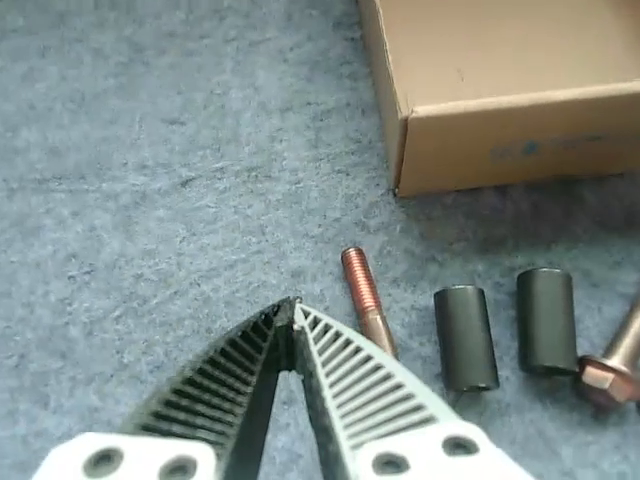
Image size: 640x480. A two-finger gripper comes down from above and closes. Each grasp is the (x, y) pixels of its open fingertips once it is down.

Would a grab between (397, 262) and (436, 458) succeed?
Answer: No

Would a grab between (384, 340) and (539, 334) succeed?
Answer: No

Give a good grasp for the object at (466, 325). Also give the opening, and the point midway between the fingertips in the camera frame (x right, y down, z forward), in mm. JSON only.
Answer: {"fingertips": [[459, 420], [463, 274]], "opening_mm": 52, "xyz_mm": [50, 36, 160]}

